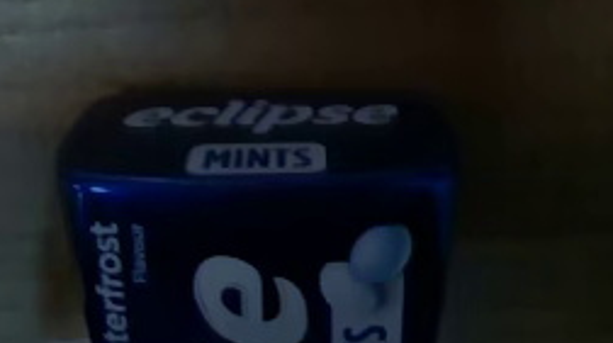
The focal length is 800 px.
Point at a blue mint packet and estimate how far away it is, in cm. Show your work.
Position in the image: (259, 203)
Edge pixels: (88, 322), (436, 322)
Apparent size = 436 - 88 = 348 px
Actual size: about 3.5 cm
Distance = focal length * actual size / apparent size = 800 * 3.5 / 348 = 8.0 cm
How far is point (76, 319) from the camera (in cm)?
10.6
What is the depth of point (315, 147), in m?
0.078
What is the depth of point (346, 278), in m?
0.076
